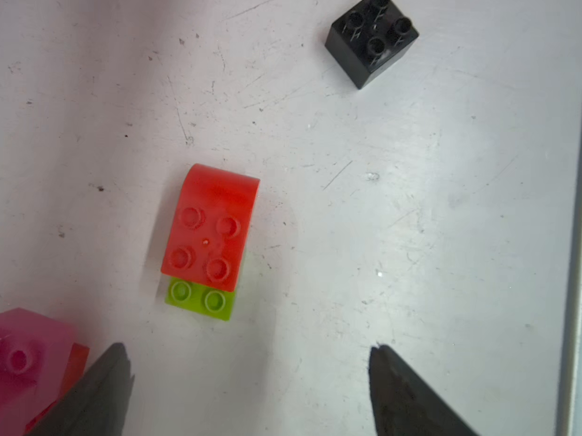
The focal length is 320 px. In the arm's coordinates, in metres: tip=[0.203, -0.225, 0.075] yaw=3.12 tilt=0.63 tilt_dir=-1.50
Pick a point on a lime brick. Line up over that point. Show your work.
Lime brick: at (200, 300)
Spot straight below the gripper: (254, 311)
Error right in the image ≈ -0.023 m
Error up in the image ≈ 0.009 m
Image right, in the arm's axes = (cos(yaw), sin(yaw)) = (cos(3.12), sin(3.12)) = (-1.000, 0.022)
Image up, in the arm's axes = (-sin(yaw), cos(yaw)) = (-0.022, -1.000)
Move = error right · image right + error up · image up = -0.023 · (-1.000, 0.022) + 0.009 · (-0.022, -1.000) = (0.023, -0.010) m
New position = tip + move = (0.203, -0.225) + (0.023, -0.010) = (0.226, -0.235) m
Length of the move = √(0.023² + (-0.010)²) = 0.025 m
Already lined up (within 0.02 m)? 0.025 ≥ 0.02, so no
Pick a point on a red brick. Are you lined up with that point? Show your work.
Red brick: at (210, 228)
Spot straight below the gripper: (254, 311)
Error right in the image ≈ -0.017 m
Error up in the image ≈ 0.040 m
Image right, in the arm's axes = (cos(yaw), sin(yaw)) = (cos(3.12), sin(3.12)) = (-1.000, 0.022)
Image up, in the arm's axes = (-sin(yaw), cos(yaw)) = (-0.022, -1.000)
Move = error right · image right + error up · image up = -0.017 · (-1.000, 0.022) + 0.040 · (-0.022, -1.000) = (0.016, -0.040) m
New position = tip + move = (0.203, -0.225) + (0.016, -0.040) = (0.219, -0.265) m
Length of the move = √(0.016² + (-0.040)²) = 0.043 m
Lined up (within 0.02 m)? 0.043 ≥ 0.02, so no
